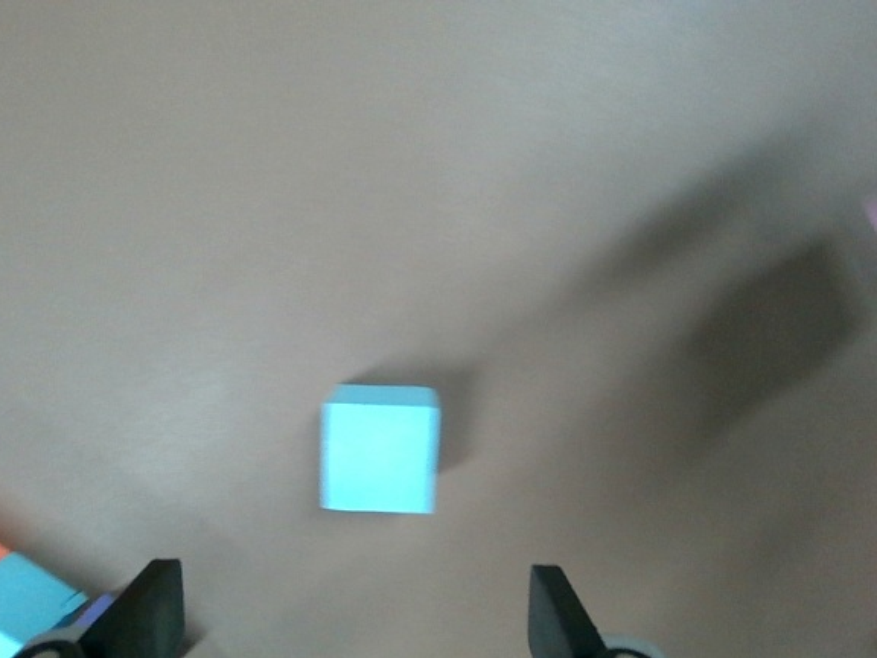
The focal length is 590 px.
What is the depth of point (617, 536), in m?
0.387
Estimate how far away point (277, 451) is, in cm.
38.7
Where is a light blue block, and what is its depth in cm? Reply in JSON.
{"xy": [381, 430], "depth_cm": 32.2}
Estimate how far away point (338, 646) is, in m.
0.406
